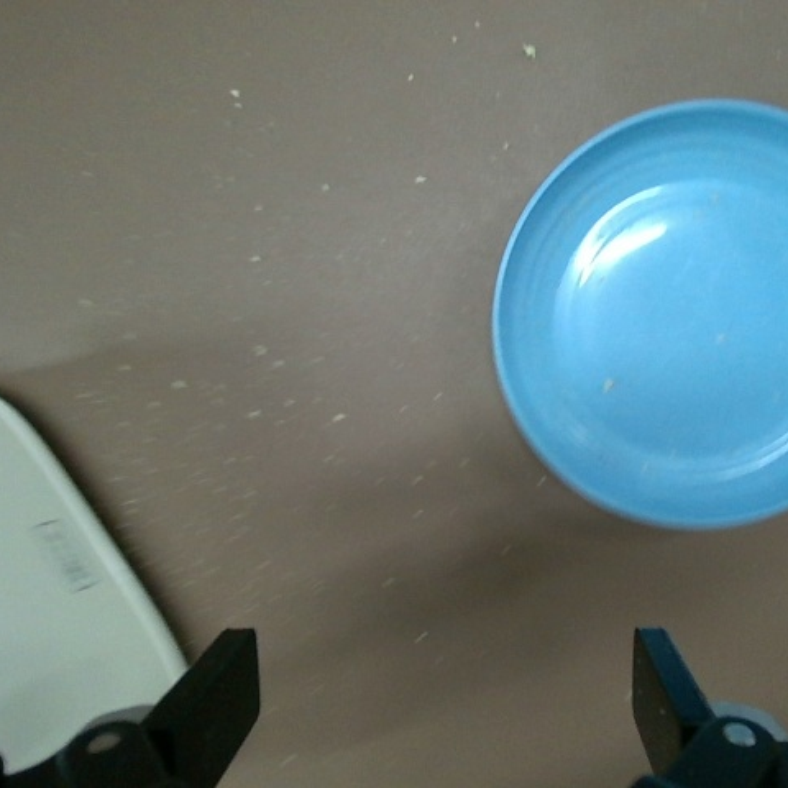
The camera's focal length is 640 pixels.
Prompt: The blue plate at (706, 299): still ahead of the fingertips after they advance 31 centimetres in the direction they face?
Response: No

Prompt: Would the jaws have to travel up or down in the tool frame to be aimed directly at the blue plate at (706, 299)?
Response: Up

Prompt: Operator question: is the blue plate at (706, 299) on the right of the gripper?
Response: Yes

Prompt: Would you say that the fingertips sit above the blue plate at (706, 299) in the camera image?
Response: No

